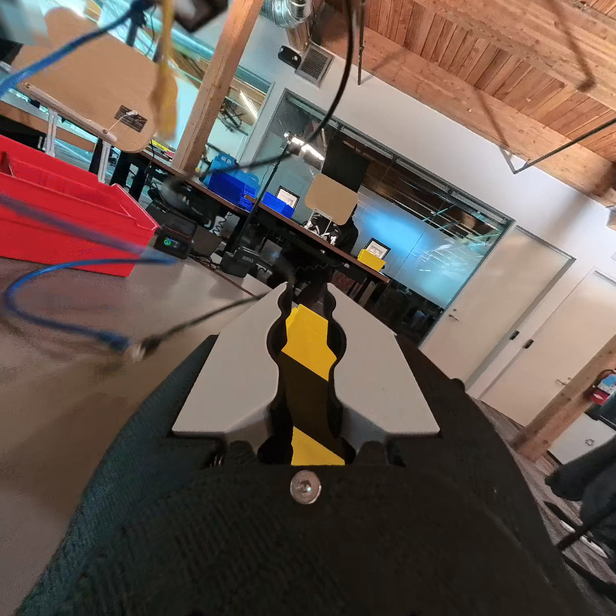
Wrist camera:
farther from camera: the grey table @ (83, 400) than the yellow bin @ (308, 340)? No.
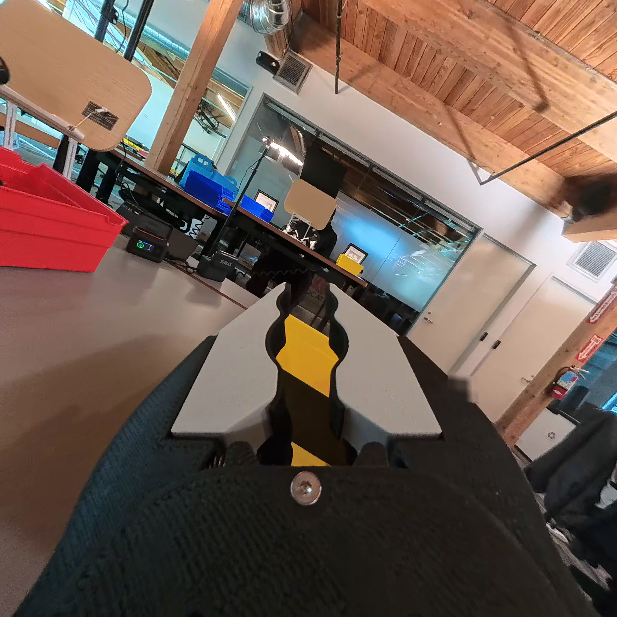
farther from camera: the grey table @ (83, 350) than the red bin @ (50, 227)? No.
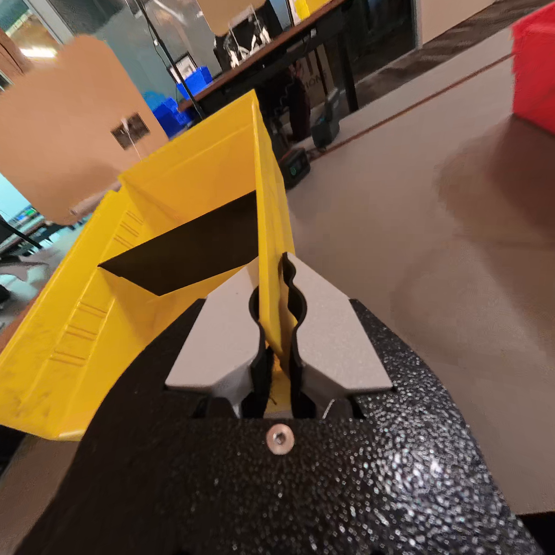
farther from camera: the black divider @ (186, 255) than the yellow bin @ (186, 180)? No.
